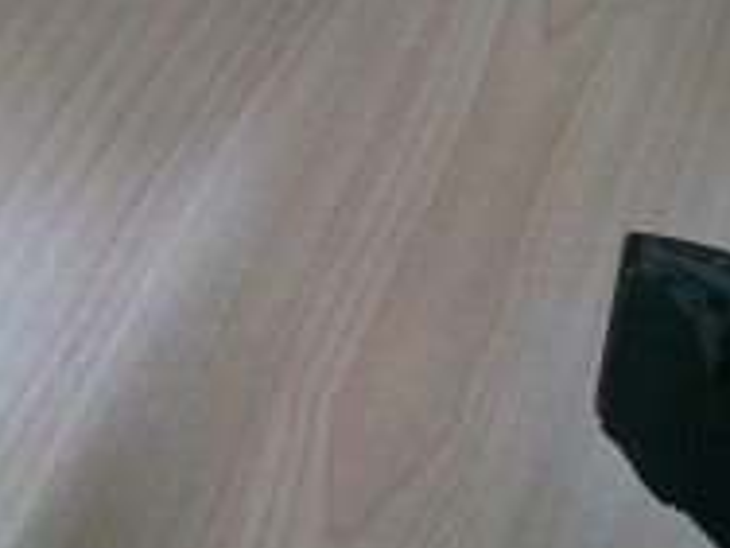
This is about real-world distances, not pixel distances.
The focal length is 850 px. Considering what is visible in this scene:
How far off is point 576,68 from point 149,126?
0.102 meters

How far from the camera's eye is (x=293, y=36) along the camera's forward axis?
0.628ft

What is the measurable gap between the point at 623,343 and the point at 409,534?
0.254ft

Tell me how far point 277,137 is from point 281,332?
4.3cm

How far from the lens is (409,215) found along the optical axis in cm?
18.3

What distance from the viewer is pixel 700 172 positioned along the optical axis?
20.9 centimetres

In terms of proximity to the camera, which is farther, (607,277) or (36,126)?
(607,277)

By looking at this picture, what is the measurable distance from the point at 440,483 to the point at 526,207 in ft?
0.209

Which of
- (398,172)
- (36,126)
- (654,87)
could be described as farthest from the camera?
(654,87)

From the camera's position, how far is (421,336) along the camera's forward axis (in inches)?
6.85

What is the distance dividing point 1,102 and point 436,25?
0.101 m

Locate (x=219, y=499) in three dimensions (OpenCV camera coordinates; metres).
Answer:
(-0.027, 0.041, 0.151)

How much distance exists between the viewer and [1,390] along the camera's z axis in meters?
0.145

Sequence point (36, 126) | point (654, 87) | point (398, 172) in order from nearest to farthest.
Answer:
point (36, 126) < point (398, 172) < point (654, 87)

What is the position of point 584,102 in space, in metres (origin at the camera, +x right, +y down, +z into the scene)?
(0.049, -0.039, 0.207)

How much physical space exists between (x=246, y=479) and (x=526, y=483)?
54 mm

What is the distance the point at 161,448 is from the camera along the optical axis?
15.1cm

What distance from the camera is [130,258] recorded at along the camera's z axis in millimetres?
162

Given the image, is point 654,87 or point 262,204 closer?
point 262,204

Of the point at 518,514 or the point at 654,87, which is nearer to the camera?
the point at 518,514

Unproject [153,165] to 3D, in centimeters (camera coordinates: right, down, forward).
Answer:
(-4.4, -2.3, 17.0)

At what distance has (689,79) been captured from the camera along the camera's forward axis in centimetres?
21.8

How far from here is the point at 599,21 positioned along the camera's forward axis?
218 millimetres
